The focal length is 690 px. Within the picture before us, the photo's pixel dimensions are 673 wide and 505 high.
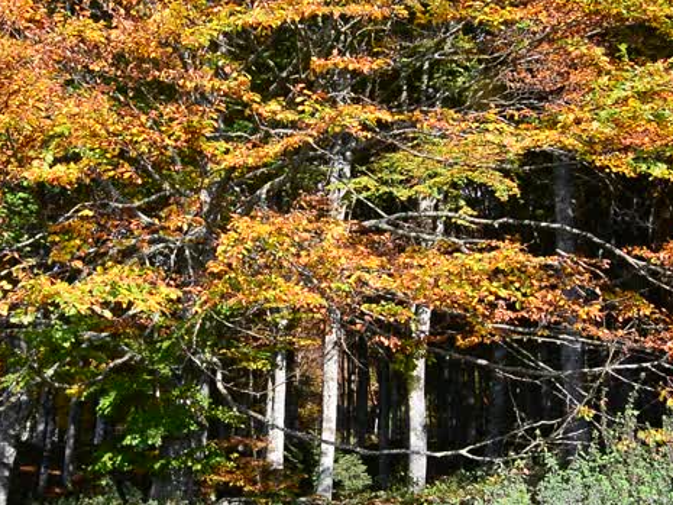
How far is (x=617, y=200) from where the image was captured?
1856 centimetres

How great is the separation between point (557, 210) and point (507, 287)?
4.51m

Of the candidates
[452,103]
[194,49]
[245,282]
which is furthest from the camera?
[452,103]

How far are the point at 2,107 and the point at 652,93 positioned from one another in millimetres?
7678

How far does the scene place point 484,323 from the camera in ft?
31.3

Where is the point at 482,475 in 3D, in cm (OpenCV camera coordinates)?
(243, 372, 1167)

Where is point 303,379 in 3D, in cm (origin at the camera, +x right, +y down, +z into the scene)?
(-160, 609, 3293)

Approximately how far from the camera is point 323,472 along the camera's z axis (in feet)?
44.9

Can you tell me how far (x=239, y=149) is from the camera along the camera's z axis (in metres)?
8.28

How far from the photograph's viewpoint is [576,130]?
836cm

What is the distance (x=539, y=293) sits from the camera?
944 centimetres

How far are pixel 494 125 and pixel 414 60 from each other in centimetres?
221

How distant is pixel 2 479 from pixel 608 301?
11576 mm

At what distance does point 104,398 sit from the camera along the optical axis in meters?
9.58

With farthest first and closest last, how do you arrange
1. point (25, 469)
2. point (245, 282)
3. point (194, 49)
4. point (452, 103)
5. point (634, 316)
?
point (25, 469)
point (452, 103)
point (634, 316)
point (194, 49)
point (245, 282)

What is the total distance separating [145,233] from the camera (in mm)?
9381

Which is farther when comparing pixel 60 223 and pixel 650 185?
pixel 650 185

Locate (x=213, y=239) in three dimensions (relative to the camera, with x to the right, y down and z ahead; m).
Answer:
(-1.68, -0.18, 9.29)

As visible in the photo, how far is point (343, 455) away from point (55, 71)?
17.9 meters

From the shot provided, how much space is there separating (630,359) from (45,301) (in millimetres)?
12680

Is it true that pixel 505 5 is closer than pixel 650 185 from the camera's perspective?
Yes

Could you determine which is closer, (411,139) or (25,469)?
(411,139)

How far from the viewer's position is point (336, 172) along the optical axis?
35.7 ft
